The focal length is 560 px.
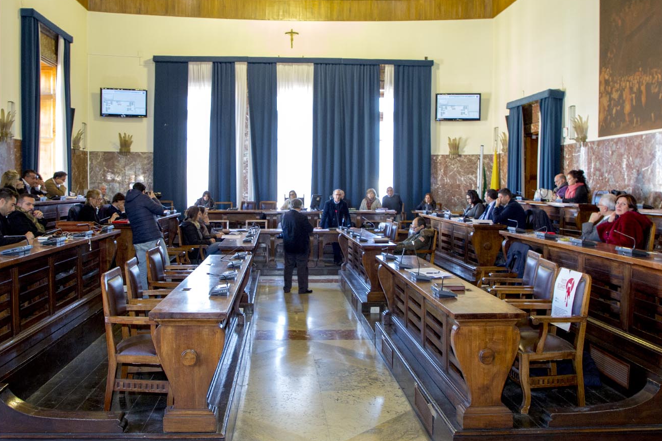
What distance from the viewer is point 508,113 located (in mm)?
12803

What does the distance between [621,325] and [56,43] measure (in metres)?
11.0

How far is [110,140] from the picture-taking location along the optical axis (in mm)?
12849

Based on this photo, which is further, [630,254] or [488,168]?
[488,168]

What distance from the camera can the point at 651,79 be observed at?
7950 mm

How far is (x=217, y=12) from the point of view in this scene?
13094mm

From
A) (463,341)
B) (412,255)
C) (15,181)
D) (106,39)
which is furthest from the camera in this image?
(106,39)

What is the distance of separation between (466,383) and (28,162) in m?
8.68

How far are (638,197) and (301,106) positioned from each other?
7785 millimetres

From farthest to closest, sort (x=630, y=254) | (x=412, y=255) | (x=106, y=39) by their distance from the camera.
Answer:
(x=106, y=39) → (x=412, y=255) → (x=630, y=254)

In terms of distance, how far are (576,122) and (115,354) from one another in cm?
879

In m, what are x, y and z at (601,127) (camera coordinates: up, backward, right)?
(1.49, -9.15, 4.31)

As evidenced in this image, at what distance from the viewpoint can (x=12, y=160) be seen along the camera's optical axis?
8942mm

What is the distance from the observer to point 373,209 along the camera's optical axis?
12.6 m

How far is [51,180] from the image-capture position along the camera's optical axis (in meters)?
9.63

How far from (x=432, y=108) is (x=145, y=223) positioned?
355 inches

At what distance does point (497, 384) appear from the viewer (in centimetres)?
312

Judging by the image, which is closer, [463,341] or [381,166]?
[463,341]

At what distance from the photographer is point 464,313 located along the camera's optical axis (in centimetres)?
309

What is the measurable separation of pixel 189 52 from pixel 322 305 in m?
8.42

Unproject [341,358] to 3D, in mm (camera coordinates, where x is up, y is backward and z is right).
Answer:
(-1235, -5067, 89)

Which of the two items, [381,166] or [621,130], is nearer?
[621,130]

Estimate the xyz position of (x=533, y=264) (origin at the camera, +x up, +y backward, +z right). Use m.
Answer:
(-0.34, -4.41, 1.56)
